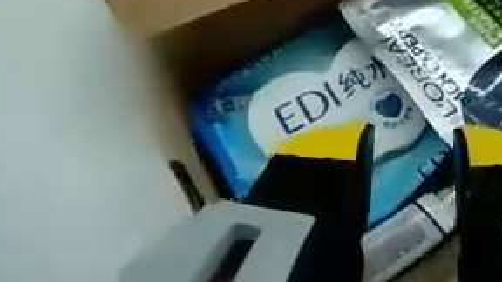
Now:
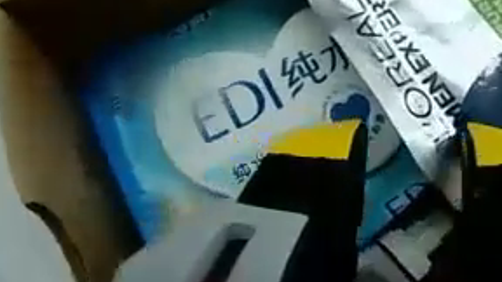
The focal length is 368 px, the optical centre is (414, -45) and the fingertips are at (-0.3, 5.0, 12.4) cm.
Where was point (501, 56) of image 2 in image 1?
[492, 60]
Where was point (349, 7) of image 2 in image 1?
[382, 34]
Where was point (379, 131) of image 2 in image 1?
[408, 118]
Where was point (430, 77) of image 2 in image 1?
[441, 75]
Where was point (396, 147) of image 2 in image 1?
[423, 127]
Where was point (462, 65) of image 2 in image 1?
[464, 67]
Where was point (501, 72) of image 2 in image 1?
[493, 70]
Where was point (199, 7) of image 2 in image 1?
[278, 42]
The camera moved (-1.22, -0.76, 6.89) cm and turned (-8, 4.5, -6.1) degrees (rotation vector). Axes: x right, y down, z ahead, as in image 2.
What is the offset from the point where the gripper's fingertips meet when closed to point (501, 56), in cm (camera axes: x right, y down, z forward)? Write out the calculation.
In image 1: (492, 60)
Lens distortion: small
Without the rotation = (492, 60) rotated by (8, -4.5, 6.1) degrees = (452, 11)
Parallax in x = 452 − 501 = -49 px
Pixels from centre = 452 − 414 = 38 px
Depth = (focal length × move right − pixels from centre × move ahead) ÷ parallax = (368 × (-1.22) − 38 × 6.89) ÷ (-49) = (-448.96 − 261.82) ÷ (-49) = -710.78 ÷ (-49) = 14.5 cm
Right of the camera ≈ 3.6 cm
Down from the camera ≈ 4.2 cm
From the fingertips = (right, down, depth) − fingertips = (3.6, 4.2, 14.5) − (-0.3, 5.0, 12.4) = (3.9, -0.8, 2.1) cm
Would closing now pinch that exact spot? no
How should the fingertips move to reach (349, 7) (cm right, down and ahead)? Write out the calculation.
In image 1: (382, 34)
Lens distortion: small
Without the rotation = (382, 34) rotated by (8, -4.5, 6.1) degrees = (348, -23)
Parallax in y = -23 − 7 = -30 px
Pixels from centre = -23 − (-45) = 22 px
Depth = (focal length × move down − pixels from centre × move ahead) ÷ parallax = (368 × (-0.76) − 22 × 6.89) ÷ (-30) = (-279.68 − 151.58) ÷ (-30) = -431.26 ÷ (-30) = 14.4 cm
Right of the camera = (x − centre x) × depth ÷ focal length = (349 − 414) × 14.4 ÷ 368 = -2.5 cm
Down from the camera = (y − centre y) × depth ÷ focal length = (7 − (-45)) × 14.4 ÷ 368 = 2.0 cm
From the fingertips = (right, down, depth) − fingertips = (-2.5, 2.0, 14.4) − (-0.3, 5.0, 12.4) = (-2.2, -3.0, 2.0) cm
Would closing now pinch that exact spot? no
